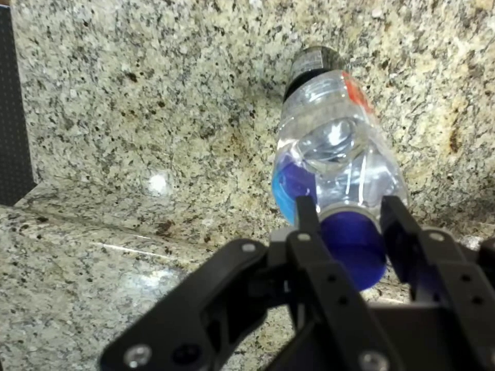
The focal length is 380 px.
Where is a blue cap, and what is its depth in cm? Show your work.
Location: (355, 247)
Edge pixels: (337, 212), (376, 281)
Apparent size = √((376 - 337)² + (281 - 212)²) = 79 px
Physical size ≈ 3.3 cm
Depth = focal length × physical size / apparent size = 380 × 3.3 / 79 = 15.9 cm
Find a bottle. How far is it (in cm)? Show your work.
Location: (336, 134)
Edge pixels: (275, 198), (388, 144)
Apparent size = √((388 - 275)² + (198 - 144)²) = 125 px
Physical size ≈ 6.6 cm
Depth = focal length × physical size / apparent size = 380 × 6.6 / 125 = 20.1 cm
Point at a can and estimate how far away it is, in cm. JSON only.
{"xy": [313, 59], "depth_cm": 34.0}
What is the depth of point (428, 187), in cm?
48.0
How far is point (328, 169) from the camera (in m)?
0.189
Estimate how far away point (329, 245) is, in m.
0.153
